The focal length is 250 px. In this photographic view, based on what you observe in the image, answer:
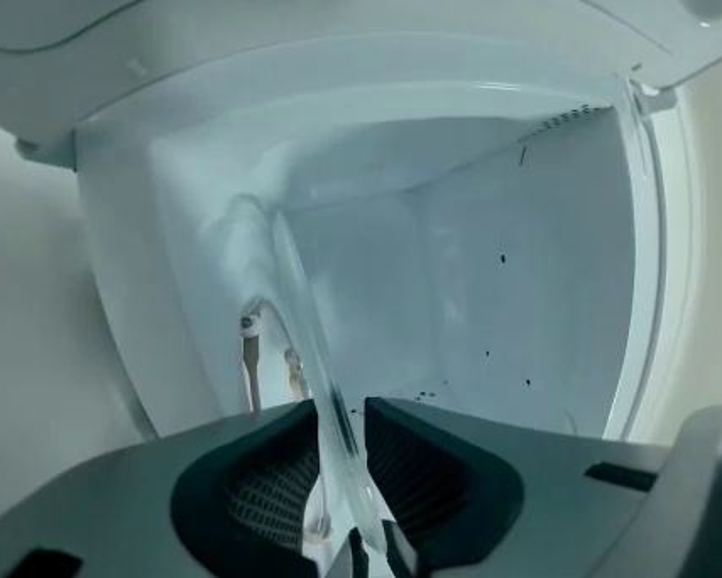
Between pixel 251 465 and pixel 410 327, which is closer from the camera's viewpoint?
pixel 251 465

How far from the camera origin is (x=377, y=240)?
28.7 cm

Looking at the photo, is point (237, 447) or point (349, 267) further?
point (349, 267)

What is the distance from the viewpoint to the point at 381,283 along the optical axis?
0.969 feet

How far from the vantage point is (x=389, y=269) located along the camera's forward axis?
0.963 feet

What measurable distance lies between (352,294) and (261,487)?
238 mm

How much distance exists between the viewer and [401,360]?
0.311 m

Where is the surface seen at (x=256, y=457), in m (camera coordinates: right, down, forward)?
(-0.028, 0.047, 0.060)

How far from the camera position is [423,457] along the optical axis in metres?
0.068

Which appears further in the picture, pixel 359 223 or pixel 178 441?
pixel 359 223

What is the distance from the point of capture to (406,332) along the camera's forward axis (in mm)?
306

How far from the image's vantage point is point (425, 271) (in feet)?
0.967

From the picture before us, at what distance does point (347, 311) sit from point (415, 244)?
110 mm

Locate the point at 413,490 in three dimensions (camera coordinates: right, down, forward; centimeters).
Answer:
(1.9, 6.7, 7.3)

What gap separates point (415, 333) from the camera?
307mm

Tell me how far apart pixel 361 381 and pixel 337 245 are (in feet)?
0.547

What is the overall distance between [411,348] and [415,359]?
1.5 cm
